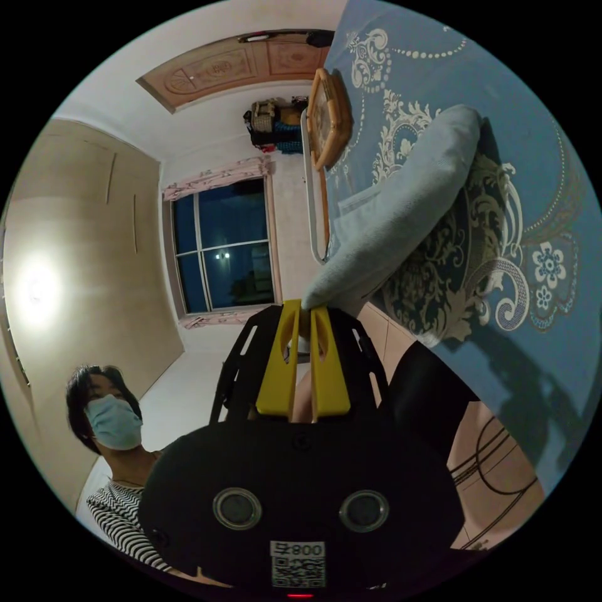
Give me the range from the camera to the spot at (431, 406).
Close to 8.5 in.

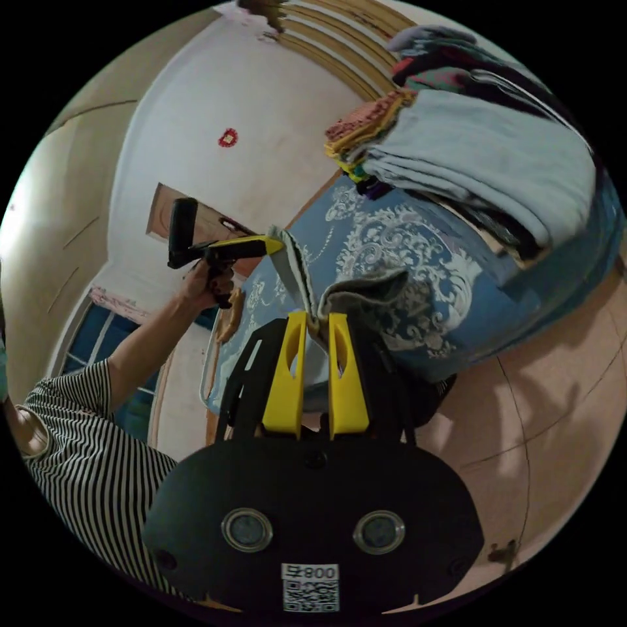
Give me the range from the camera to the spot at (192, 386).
Close to 120.0 in.

